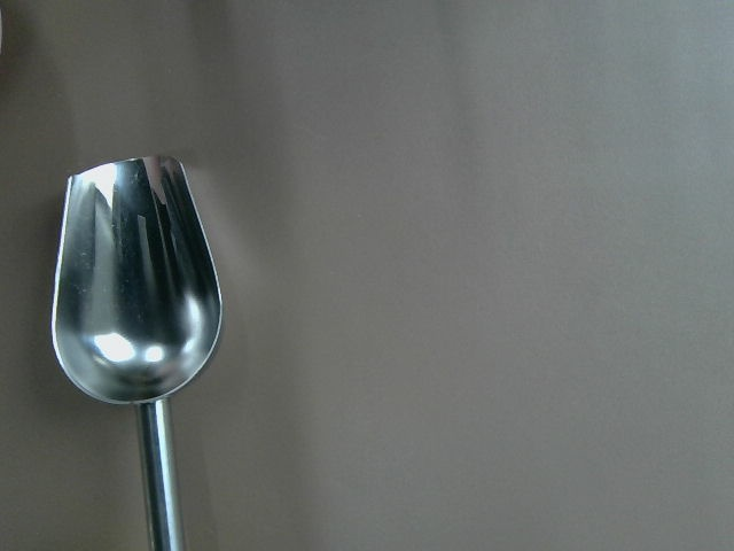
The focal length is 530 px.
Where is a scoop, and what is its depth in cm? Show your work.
Pixel: (135, 321)
Edge pixels: (54, 345), (209, 357)
Apparent size = sqrt((209 - 54)**2 + (357 - 345)**2) = 155 px
Real size ~ 8.6 cm
Distance from the camera = focal length * real size / apparent size = 530 * 8.6 / 155 = 29.4 cm
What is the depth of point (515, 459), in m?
0.34
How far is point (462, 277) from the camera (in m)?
0.34
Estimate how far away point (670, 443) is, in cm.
34.2
